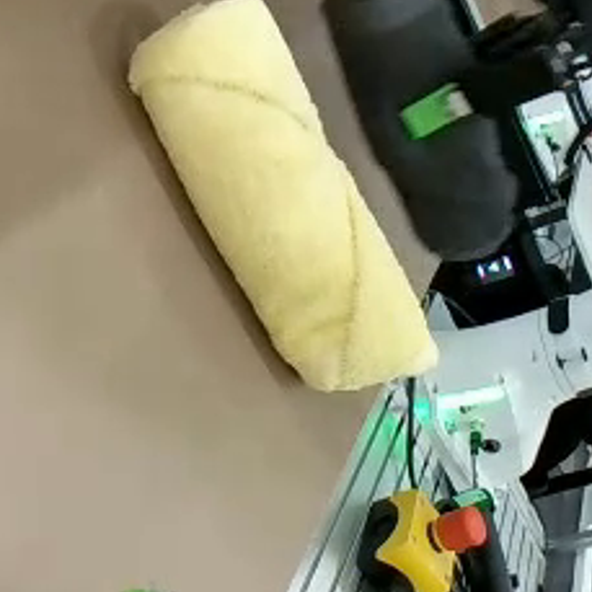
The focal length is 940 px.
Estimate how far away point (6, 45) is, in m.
0.365
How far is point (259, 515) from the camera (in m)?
0.443
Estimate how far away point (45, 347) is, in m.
0.343
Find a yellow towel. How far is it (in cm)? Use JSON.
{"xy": [218, 84], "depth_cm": 42.9}
